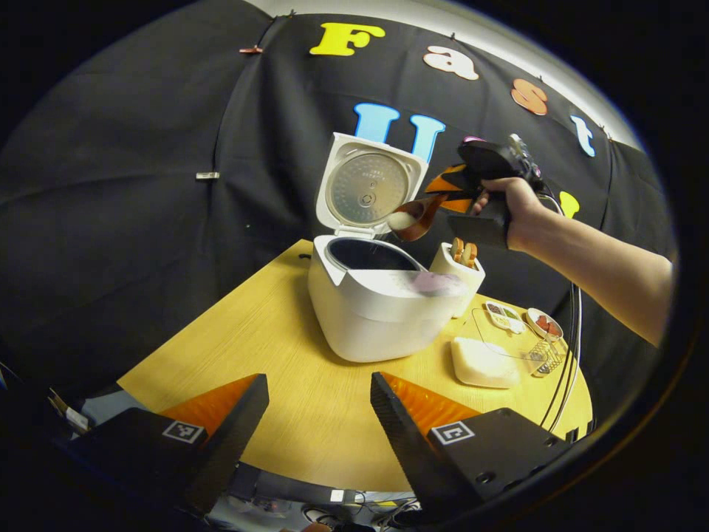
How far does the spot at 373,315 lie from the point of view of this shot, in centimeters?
approx. 31.7 cm

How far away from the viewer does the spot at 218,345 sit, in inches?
approx. 12.7 in

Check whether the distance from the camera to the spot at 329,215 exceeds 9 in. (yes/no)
yes

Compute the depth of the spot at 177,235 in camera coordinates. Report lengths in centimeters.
approx. 64.8 cm

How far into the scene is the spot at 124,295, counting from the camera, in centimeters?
approx. 47.5 cm

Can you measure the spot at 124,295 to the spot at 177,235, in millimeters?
approx. 310 mm

